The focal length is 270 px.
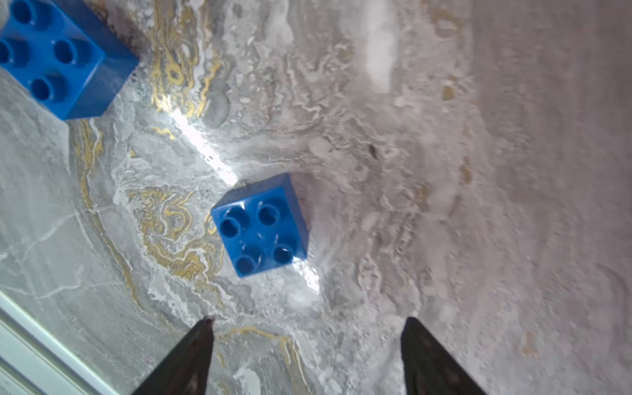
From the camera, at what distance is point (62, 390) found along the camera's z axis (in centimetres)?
17.0

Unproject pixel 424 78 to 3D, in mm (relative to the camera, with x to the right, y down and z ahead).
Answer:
(44, -45, 109)

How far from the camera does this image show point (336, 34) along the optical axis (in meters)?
0.10

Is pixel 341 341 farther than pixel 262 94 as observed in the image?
Yes

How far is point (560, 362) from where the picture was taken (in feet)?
0.51

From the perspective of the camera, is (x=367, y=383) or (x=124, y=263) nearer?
(x=124, y=263)

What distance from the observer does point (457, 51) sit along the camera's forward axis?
0.348 feet

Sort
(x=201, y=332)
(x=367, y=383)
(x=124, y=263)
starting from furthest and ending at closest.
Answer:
(x=367, y=383)
(x=124, y=263)
(x=201, y=332)

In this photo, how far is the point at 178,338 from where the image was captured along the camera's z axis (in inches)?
6.09

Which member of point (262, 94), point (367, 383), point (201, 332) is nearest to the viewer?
point (201, 332)

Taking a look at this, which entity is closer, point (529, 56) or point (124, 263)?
point (529, 56)

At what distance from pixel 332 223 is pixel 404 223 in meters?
0.03

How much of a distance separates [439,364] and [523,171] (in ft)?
0.29

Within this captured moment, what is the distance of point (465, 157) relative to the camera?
0.12 meters

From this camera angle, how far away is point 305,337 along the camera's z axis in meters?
0.15

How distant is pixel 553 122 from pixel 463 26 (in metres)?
0.05

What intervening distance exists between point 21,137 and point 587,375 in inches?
12.02

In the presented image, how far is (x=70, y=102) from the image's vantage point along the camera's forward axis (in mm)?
94

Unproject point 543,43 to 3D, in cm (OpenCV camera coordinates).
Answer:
(8.7, -5.5, 10.5)

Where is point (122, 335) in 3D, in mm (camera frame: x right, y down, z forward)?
(-111, 73, 155)

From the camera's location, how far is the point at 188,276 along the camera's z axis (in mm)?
141

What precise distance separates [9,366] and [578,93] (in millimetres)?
327

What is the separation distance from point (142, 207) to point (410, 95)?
0.433ft
